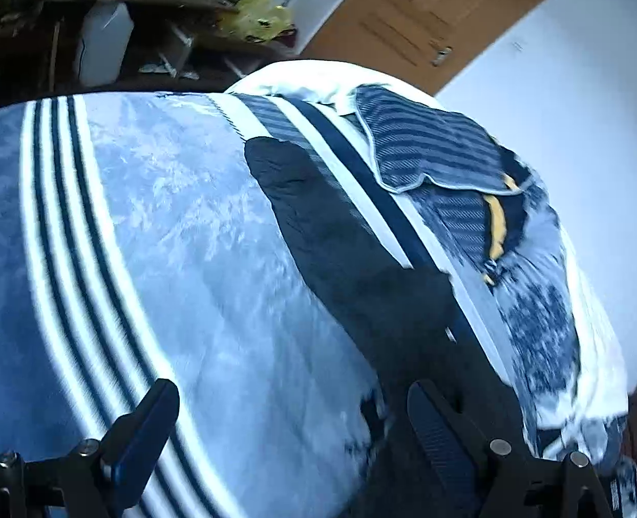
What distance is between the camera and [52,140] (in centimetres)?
22.2

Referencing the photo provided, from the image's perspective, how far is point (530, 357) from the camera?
68.1 centimetres

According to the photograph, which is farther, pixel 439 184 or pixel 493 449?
pixel 439 184

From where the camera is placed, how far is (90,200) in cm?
22.5

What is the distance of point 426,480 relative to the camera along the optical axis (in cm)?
25.8

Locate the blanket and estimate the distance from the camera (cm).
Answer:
(168,252), 25.2 cm

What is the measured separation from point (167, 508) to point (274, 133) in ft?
1.70

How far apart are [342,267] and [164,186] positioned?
216 millimetres

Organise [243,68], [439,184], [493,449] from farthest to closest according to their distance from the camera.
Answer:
[243,68], [439,184], [493,449]

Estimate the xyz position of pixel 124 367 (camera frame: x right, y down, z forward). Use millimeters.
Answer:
(-134, 73, 179)

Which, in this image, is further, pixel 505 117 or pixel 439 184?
pixel 505 117

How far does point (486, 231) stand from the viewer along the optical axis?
2.392 ft

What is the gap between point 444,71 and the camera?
1.51 metres

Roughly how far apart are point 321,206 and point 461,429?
1.166ft

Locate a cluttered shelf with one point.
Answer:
(111, 21)

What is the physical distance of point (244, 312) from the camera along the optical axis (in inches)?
10.61

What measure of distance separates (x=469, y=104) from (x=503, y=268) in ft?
3.99

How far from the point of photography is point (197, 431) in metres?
0.19

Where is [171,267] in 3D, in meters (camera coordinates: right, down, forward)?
(-0.124, 0.005, 0.246)
